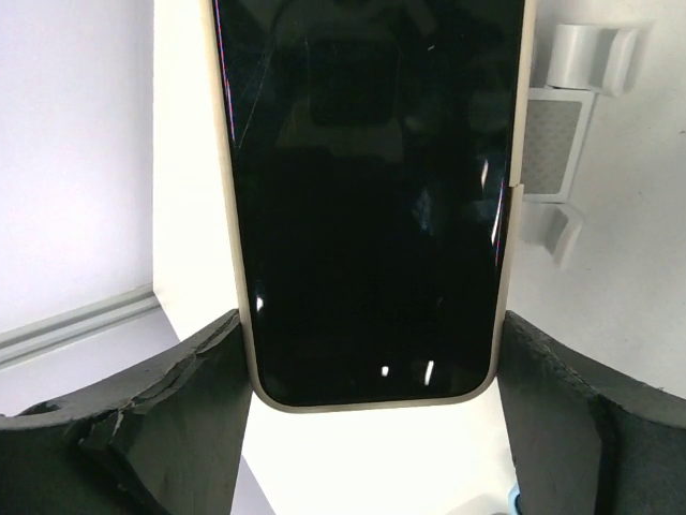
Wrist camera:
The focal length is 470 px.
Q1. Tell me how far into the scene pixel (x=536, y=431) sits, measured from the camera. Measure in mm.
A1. 102mm

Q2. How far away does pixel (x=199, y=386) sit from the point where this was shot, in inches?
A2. 3.9in

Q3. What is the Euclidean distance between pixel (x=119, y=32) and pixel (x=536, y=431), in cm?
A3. 40.9cm

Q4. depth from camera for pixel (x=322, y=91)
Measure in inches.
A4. 4.0in

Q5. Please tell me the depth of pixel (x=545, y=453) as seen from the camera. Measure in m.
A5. 0.097m

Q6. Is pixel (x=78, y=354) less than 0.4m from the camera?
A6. nope

